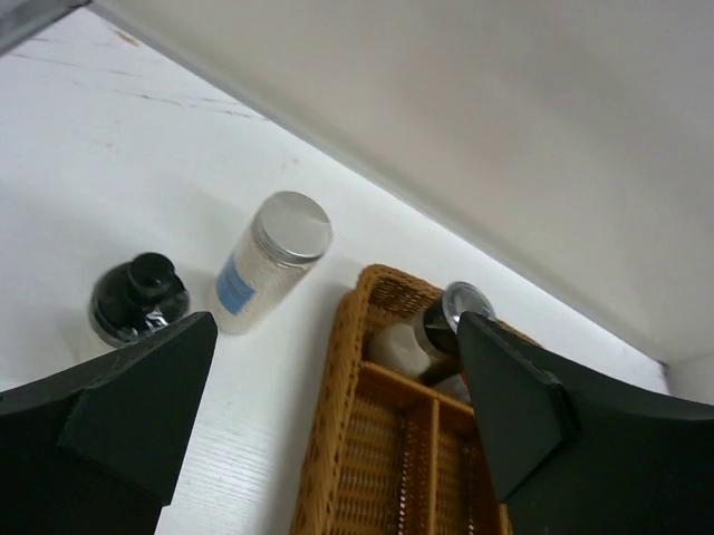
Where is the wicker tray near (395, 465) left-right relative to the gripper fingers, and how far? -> 2.0 in right.
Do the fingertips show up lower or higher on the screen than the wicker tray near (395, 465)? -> Higher.
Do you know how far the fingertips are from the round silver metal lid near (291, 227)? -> 6.8 in.
